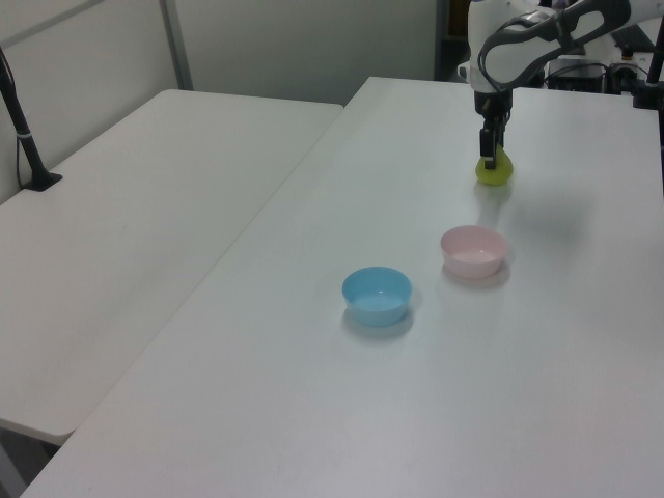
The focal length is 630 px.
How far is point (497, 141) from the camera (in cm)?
129.4
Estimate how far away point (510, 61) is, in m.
1.062
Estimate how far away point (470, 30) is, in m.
1.180
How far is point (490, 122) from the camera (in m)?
1.276
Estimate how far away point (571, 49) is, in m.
1.008
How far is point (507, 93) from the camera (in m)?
1.243
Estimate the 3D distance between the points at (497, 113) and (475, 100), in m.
0.052
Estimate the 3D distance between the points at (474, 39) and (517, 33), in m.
0.137
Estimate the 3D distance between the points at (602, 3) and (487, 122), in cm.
36.1
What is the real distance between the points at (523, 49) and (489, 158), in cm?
30.3
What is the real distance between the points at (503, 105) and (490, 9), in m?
0.195
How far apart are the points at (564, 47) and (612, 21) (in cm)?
7.9
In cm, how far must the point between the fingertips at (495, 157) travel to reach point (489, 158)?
6.0
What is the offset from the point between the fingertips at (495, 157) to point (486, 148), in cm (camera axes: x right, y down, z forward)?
-3.5, -0.8, -6.1
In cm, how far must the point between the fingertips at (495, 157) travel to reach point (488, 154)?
8.7
